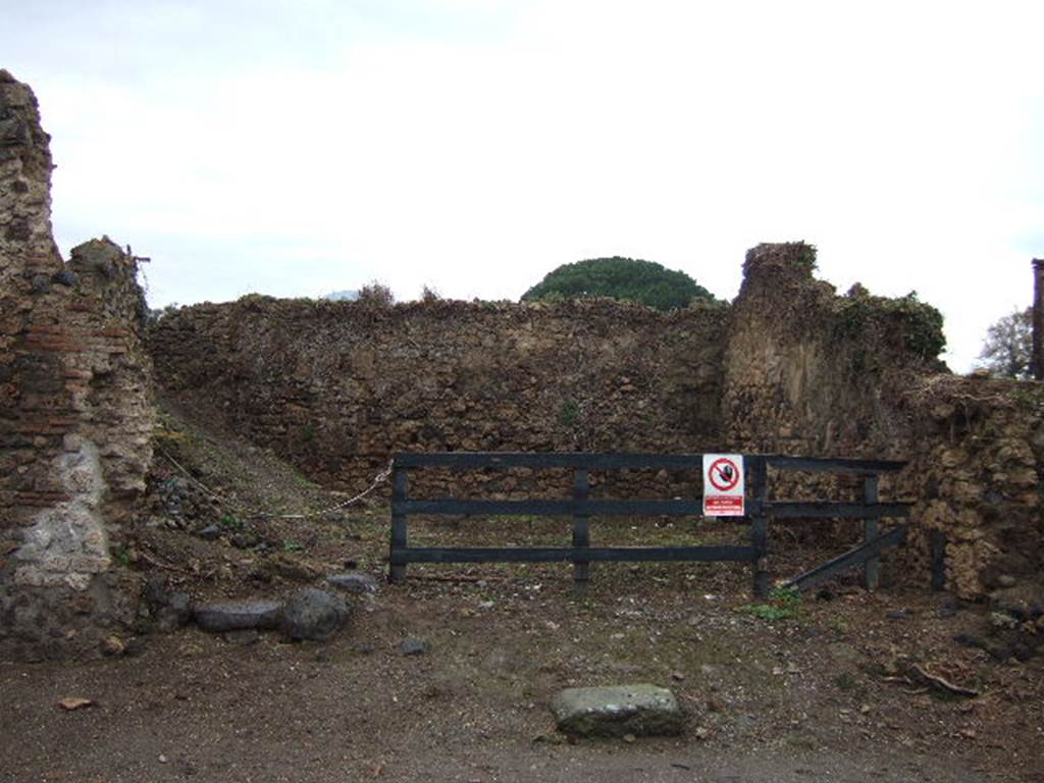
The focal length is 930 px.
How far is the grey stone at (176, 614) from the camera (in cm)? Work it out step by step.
Edges: (173, 592), (173, 630)
Physical size ≈ 29.5 cm
Size in the image = 630 - 592 = 38 px
Distance from the camera = focal length × physical size / size in the image = 930 × 29.5 / 38 = 722.0 cm
